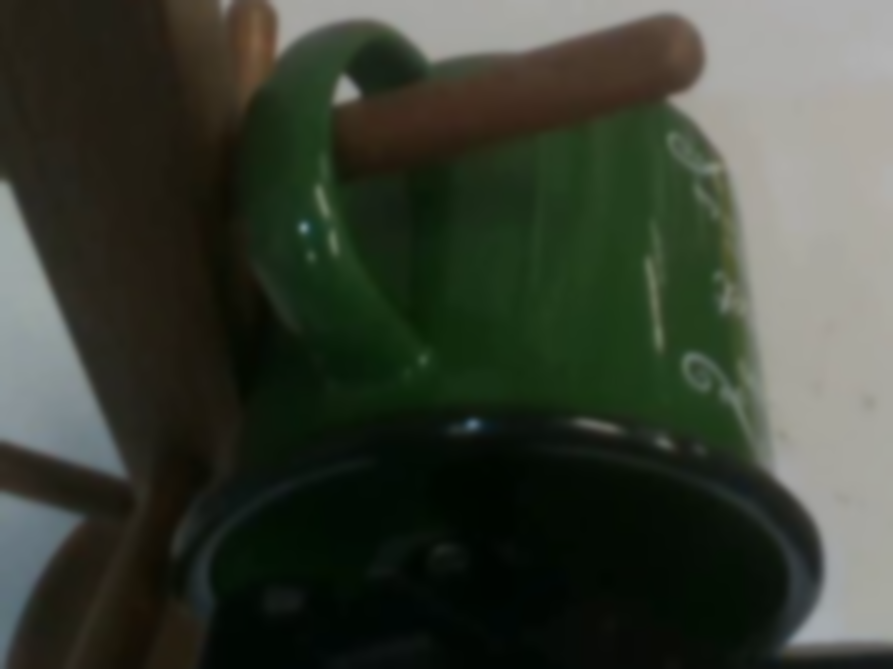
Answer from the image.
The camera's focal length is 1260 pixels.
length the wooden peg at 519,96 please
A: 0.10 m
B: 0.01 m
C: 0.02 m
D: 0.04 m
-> D
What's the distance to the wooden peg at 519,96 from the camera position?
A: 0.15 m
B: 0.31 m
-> A
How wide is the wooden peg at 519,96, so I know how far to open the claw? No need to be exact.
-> 0.01 m
